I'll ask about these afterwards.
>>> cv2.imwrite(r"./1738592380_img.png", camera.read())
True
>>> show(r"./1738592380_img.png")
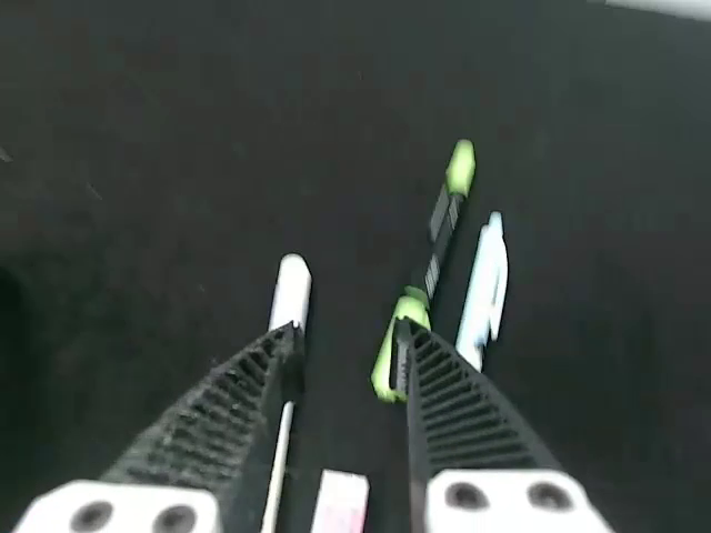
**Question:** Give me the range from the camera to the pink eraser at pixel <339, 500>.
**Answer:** 0.184m

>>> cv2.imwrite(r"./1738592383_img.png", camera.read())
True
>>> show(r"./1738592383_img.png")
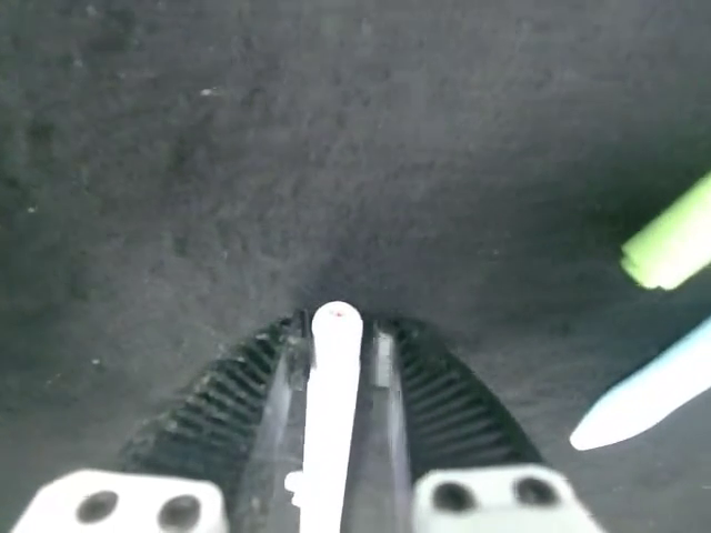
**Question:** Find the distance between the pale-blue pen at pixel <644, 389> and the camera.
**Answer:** 0.121m

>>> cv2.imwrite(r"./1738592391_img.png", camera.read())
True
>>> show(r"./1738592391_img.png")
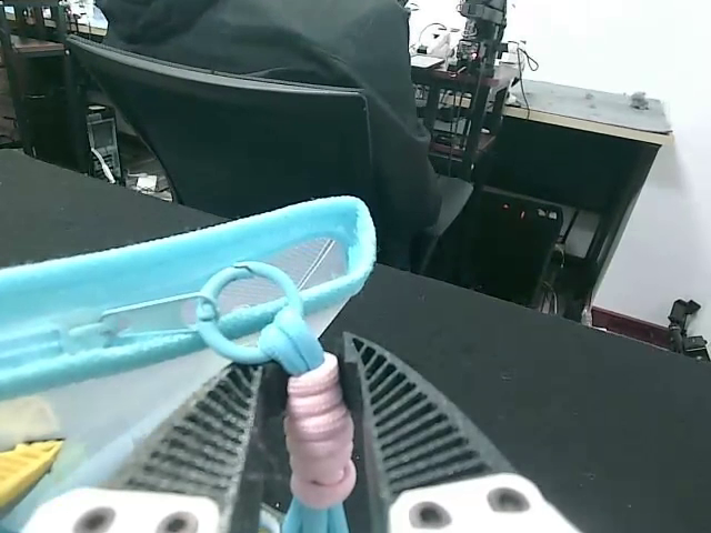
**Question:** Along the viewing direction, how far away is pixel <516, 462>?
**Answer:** 0.293m

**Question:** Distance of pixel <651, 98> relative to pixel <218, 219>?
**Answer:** 1.386m

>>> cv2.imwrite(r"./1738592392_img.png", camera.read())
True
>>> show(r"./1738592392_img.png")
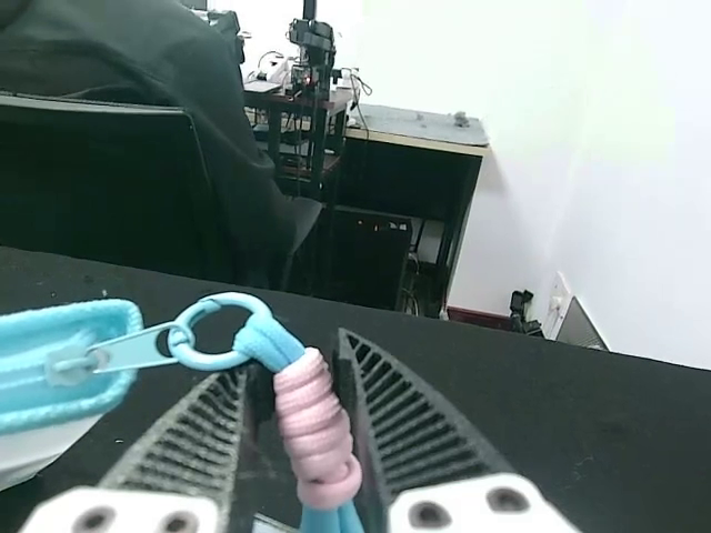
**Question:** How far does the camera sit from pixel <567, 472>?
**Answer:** 0.300m

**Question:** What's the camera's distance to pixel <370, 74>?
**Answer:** 1.608m

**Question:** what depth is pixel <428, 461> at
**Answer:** 0.086m

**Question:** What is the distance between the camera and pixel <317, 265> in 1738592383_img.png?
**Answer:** 0.112m

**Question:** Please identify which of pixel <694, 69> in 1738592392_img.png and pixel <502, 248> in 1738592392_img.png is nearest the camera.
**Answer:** Pixel <694, 69> in 1738592392_img.png

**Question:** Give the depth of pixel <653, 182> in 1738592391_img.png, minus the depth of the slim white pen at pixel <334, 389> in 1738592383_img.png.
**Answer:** 1.346m

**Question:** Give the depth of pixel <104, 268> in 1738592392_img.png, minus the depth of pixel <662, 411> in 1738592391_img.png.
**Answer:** 0.146m

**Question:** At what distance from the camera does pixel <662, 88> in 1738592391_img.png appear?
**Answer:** 1.396m

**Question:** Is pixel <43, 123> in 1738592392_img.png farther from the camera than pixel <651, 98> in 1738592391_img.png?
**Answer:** No

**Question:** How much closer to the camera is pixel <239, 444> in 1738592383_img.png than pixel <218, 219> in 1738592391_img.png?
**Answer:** 0.433m

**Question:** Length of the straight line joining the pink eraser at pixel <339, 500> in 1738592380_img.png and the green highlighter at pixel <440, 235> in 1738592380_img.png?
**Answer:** 0.126m

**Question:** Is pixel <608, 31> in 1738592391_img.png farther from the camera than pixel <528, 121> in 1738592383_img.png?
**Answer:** Yes

